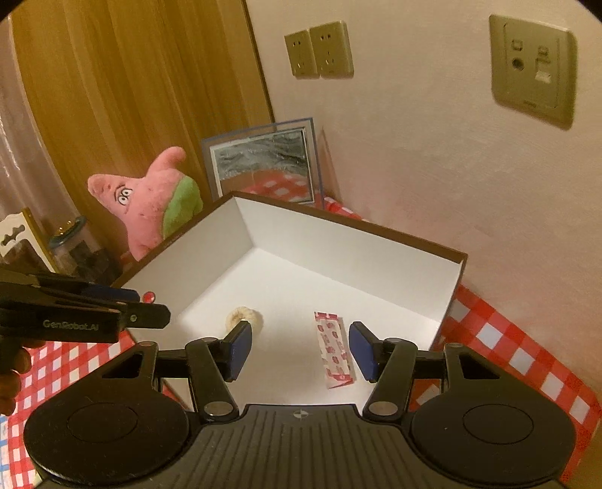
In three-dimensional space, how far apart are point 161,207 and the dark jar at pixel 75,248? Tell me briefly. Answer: It comes to 7.6 inches.
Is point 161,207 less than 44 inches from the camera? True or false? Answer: true
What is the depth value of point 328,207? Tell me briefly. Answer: Looks like 21.5 inches.
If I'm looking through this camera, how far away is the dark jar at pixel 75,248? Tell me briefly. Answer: Estimated at 16.0 inches.
